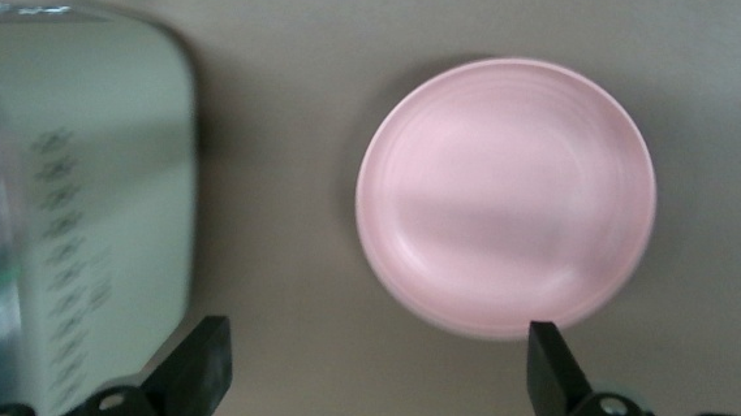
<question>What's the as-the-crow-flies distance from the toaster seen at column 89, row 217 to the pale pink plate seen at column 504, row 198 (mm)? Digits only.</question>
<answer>252</answer>
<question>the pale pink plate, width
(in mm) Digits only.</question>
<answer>203</answer>
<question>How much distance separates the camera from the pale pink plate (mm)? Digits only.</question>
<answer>360</answer>
